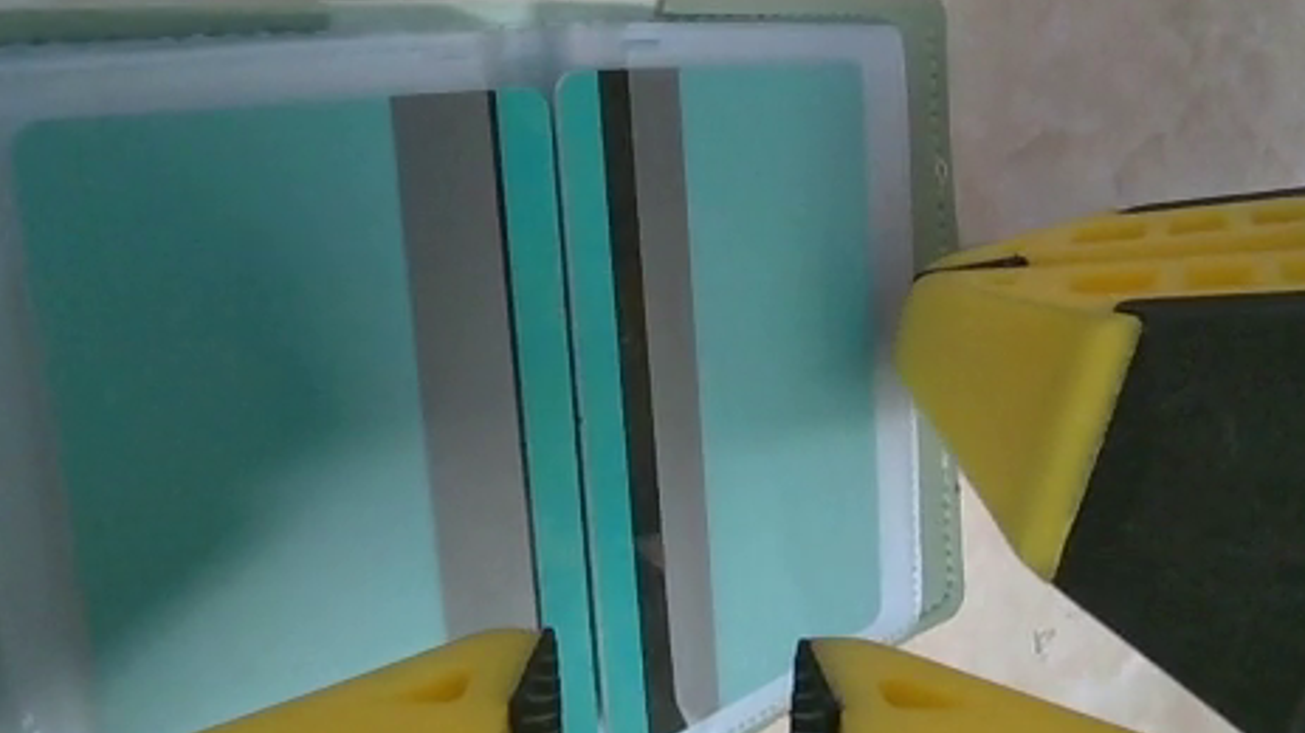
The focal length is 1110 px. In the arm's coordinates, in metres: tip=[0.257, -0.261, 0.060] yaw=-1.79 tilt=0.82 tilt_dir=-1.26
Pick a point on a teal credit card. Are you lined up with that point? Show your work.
Teal credit card: pixel (297, 303)
Going straight down, the gripper lands at: (447, 575)
Offset right in the picture ≈ -0.016 m
Offset up in the picture ≈ 0.031 m
Picture right, in the arm's axes = (cos(yaw), sin(yaw)) = (cos(-1.79), sin(-1.79)) = (-0.217, -0.976)
Picture up, in the arm's axes = (-sin(yaw), cos(yaw)) = (0.976, -0.217)
Move = offset right * picture right + offset up * picture up = -0.016 * (-0.217, -0.976) + 0.031 * (0.976, -0.217) = (0.034, 0.009) m
Goal = tip + move = (0.257, -0.261) + (0.034, 0.009) = (0.291, -0.252) m
Distance to move = sqrt(0.034^2 + 0.009^2) = 0.035 m
Lined up (within 0.02 m)? 0.035 >= 0.02, so no
